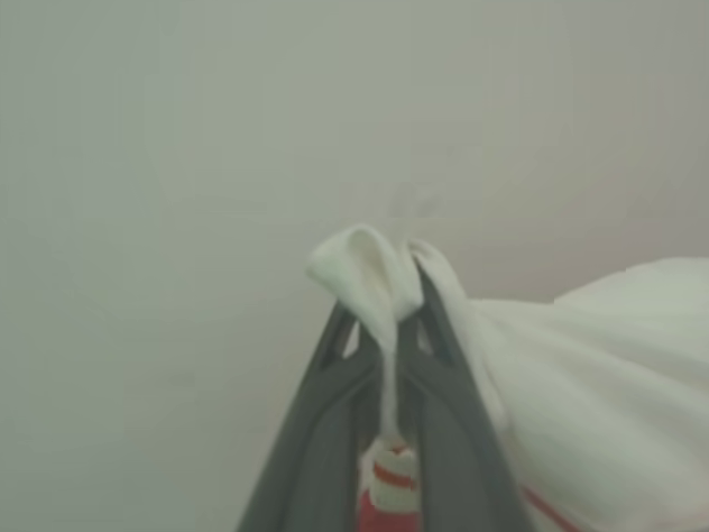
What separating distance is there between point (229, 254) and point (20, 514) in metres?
0.23

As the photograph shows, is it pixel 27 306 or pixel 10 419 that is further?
pixel 10 419

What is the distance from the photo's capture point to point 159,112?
25.2 cm

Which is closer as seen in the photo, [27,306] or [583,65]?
[583,65]

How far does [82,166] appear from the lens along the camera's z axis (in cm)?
26.5

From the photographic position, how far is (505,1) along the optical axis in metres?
0.22

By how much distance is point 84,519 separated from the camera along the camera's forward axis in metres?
0.36

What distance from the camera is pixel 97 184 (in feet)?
0.88

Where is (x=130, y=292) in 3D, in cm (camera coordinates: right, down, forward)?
(-11.3, 1.3, 28.9)

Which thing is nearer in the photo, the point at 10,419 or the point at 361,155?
the point at 361,155

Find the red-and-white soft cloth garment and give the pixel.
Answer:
[701,396]

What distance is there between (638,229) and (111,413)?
298mm

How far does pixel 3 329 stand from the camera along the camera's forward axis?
306 millimetres

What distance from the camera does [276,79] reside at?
0.24 meters

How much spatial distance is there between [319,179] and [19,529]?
11.85 inches

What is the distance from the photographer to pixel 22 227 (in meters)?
0.28

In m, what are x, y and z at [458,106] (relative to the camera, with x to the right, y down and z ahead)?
(0.046, -0.071, 0.239)

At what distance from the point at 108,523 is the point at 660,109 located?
390 mm
